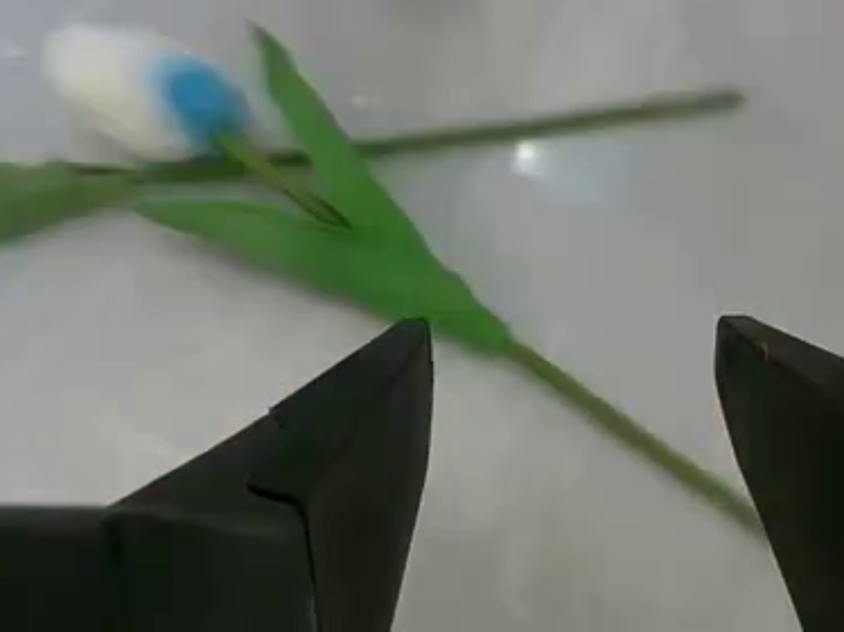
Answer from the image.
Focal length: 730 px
### For the white tulip at (136, 82), what's the left/right correction for the gripper? Tell me briefly.
Probably 10.2 centimetres to the left.

### Quick check: fingertips to the white tulip at (136, 82), along the approach axis, how far? Tell me briefly.
8.7 centimetres forward.

### up/down in my cam frame to face the white tulip at (136, 82)
Answer in a sentence.
Nudge it up.

